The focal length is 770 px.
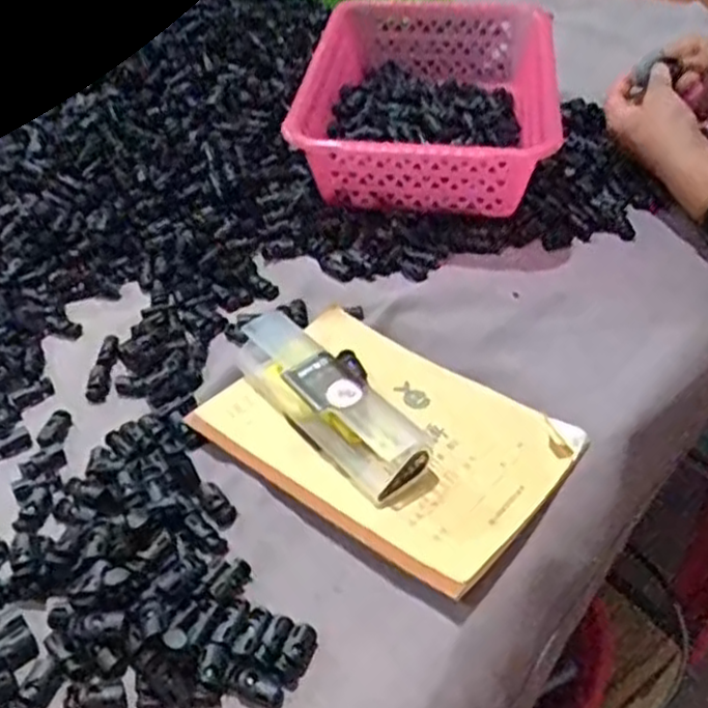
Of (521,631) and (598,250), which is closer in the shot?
(521,631)

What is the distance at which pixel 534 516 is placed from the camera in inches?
17.16

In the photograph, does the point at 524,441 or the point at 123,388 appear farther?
the point at 123,388

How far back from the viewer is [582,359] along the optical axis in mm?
525

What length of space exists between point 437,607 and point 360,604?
4.1 centimetres

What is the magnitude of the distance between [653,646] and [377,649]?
0.348 metres

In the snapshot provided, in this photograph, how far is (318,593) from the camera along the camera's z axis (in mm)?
413

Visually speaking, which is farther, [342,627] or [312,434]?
[312,434]

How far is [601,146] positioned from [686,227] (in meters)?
0.119

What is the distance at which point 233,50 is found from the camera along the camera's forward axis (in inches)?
28.73

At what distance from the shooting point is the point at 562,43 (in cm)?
111.3

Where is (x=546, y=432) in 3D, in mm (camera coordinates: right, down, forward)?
(117, 48, 465)

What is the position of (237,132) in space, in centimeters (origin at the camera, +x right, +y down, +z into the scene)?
(-10.0, -19.1, 66.8)

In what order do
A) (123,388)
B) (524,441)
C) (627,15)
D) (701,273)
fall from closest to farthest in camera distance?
(524,441) → (123,388) → (701,273) → (627,15)

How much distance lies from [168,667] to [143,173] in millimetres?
431

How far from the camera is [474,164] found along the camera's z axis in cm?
58.4

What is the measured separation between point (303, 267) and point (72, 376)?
19.0 centimetres

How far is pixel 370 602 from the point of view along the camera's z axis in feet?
1.333

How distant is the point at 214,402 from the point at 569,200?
1.148 ft

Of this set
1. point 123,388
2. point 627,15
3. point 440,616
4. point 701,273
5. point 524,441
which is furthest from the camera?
point 627,15

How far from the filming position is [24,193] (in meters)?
0.651

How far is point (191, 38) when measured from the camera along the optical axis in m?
0.723

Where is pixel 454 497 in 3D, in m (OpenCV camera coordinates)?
(0.058, 0.082, 0.442)
